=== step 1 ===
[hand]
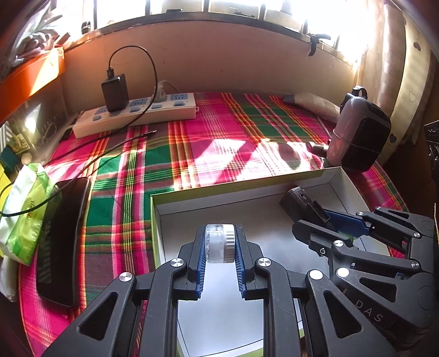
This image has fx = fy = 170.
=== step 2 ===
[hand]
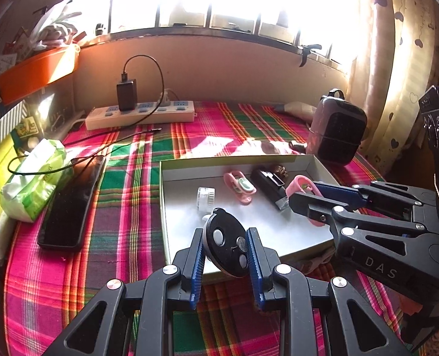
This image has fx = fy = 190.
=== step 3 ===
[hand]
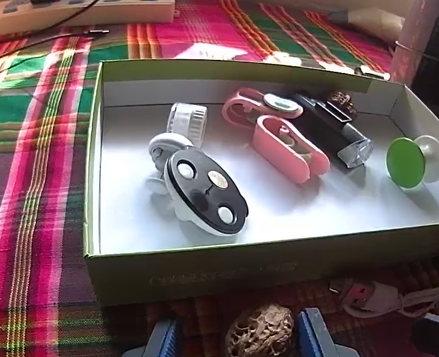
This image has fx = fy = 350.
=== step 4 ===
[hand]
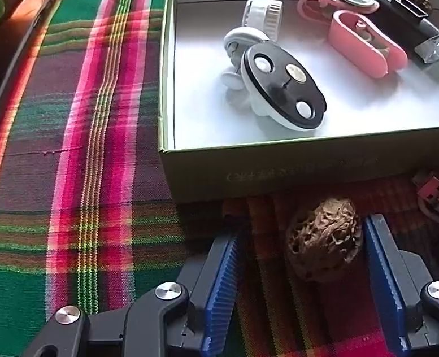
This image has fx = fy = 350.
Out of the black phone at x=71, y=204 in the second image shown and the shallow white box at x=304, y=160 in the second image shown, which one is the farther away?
The shallow white box is the farther one.
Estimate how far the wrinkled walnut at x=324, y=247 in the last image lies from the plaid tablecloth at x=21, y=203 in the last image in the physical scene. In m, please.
Best guess: 0.129 m.
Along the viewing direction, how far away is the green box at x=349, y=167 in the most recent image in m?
Around 0.126 m.
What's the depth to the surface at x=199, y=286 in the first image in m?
I'd say 0.068 m.
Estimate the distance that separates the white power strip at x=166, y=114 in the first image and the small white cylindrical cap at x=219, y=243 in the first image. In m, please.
roughly 0.248 m
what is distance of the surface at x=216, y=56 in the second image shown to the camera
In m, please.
Maybe 0.440 m.
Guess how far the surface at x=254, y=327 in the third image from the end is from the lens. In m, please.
About 0.125 m from the camera.
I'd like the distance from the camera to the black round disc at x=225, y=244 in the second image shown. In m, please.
About 0.104 m.
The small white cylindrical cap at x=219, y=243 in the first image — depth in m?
Looks like 0.099 m.
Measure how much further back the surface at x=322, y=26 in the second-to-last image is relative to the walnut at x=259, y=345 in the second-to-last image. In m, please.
My estimate is 0.371 m.
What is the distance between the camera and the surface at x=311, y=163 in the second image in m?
Somewhere near 0.288 m.
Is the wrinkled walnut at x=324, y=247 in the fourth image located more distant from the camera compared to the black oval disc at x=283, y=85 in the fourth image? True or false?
False.
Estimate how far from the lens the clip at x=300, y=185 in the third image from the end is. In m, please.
0.155 m.
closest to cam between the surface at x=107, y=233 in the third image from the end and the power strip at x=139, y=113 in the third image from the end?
The surface at x=107, y=233 in the third image from the end.
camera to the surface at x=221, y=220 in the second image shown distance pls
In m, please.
Around 0.114 m.
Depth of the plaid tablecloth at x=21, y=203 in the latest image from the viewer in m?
Somewhere near 0.141 m.
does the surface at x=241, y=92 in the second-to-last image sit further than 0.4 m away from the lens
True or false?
False.
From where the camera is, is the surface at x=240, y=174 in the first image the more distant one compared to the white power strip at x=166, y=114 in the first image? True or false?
False.
